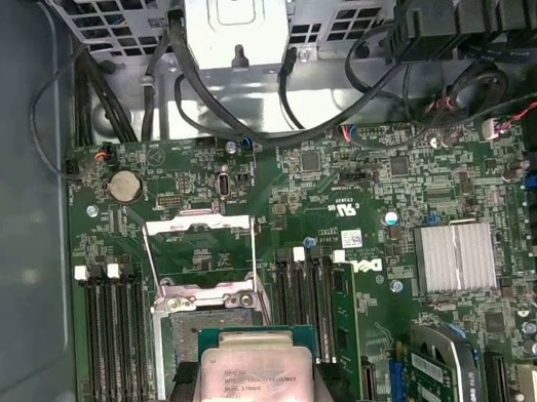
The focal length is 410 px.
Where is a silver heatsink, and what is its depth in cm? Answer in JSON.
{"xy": [456, 253], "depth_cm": 25.3}
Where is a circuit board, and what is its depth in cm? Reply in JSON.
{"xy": [331, 199], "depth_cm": 26.7}
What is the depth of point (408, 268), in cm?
26.2
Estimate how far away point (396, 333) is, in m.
0.260
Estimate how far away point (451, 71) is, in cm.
25.8
